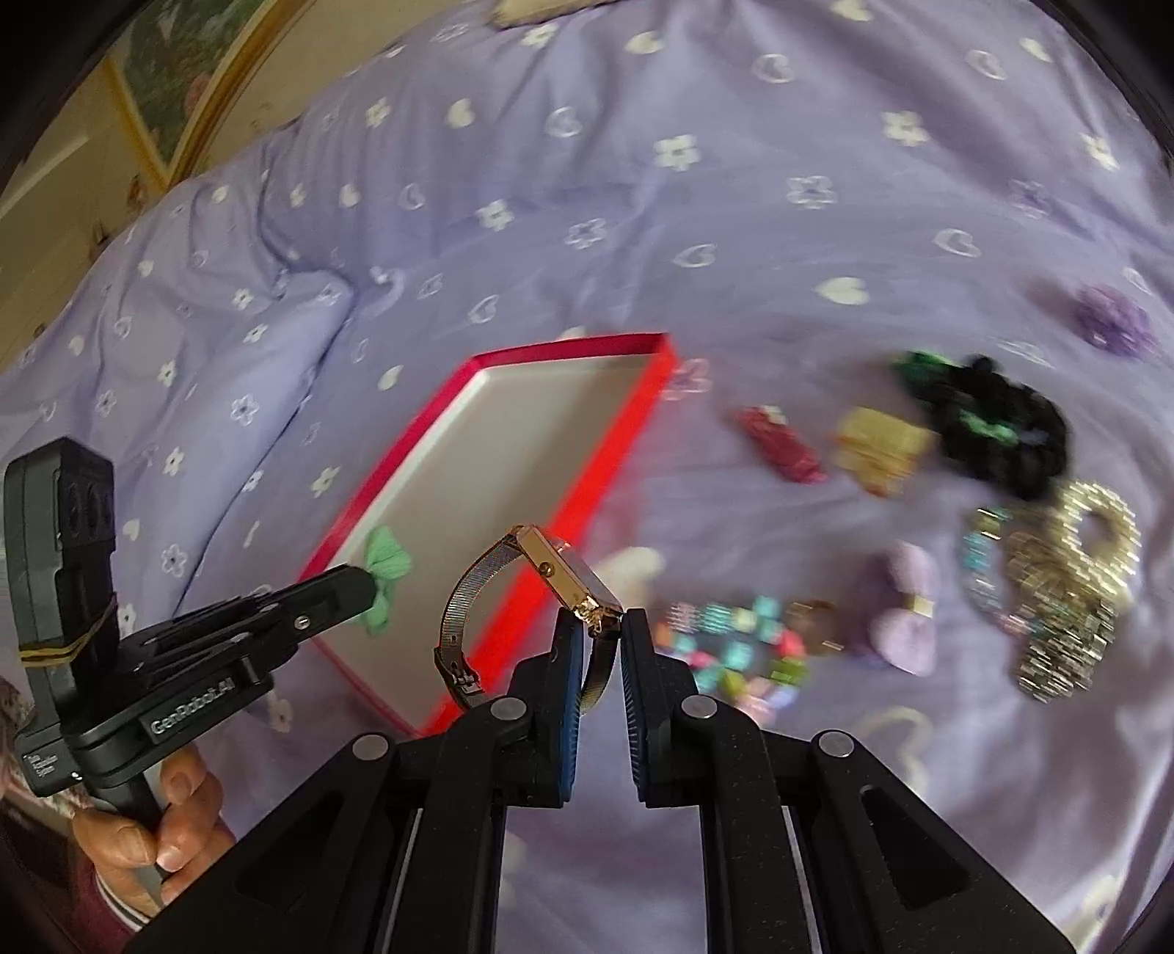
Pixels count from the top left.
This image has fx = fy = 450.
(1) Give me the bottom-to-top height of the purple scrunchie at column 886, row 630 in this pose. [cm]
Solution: 2.2
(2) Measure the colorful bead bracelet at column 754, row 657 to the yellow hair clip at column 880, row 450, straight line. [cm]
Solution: 10.9
